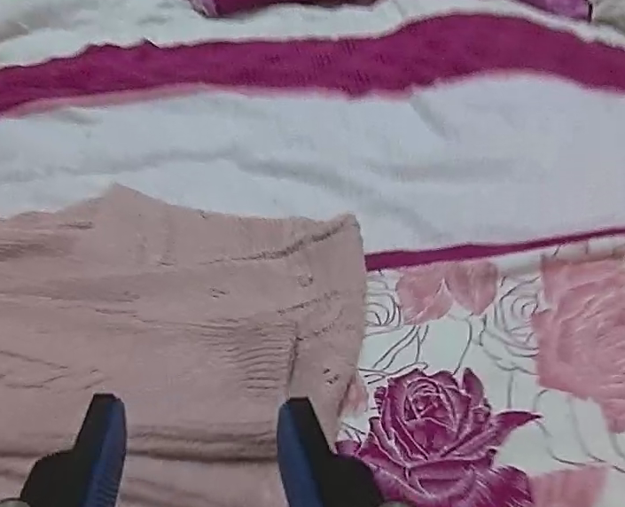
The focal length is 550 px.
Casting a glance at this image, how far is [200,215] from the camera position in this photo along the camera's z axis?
0.344 m

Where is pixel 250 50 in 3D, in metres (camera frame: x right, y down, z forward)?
(-0.062, -0.227, 0.574)

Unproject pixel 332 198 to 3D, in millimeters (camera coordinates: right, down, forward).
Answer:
(14, -38, 371)

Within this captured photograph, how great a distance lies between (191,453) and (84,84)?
1.385 ft

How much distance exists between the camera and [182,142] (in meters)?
0.411

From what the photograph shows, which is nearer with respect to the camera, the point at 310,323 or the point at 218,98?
the point at 310,323

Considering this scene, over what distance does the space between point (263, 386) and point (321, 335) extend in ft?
0.137

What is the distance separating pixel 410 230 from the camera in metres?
0.345

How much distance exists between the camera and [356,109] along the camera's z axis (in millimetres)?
452

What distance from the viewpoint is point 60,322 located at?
26.4 cm

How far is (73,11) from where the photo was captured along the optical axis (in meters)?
0.628

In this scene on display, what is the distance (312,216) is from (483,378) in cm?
15.5

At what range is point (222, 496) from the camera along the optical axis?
0.204 metres

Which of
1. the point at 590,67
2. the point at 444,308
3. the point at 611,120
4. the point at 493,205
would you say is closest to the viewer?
the point at 444,308

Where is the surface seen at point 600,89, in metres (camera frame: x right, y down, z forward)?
(0.293, -0.158, 0.467)

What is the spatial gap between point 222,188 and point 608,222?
0.270 meters

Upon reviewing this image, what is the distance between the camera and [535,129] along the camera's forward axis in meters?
0.401

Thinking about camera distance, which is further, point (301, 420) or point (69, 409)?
point (69, 409)

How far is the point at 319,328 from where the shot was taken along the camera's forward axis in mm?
266

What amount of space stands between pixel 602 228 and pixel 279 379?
0.236 meters

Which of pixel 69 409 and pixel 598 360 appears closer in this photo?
pixel 69 409

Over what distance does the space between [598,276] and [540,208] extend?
65 millimetres

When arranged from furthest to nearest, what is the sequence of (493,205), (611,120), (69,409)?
(611,120) > (493,205) > (69,409)
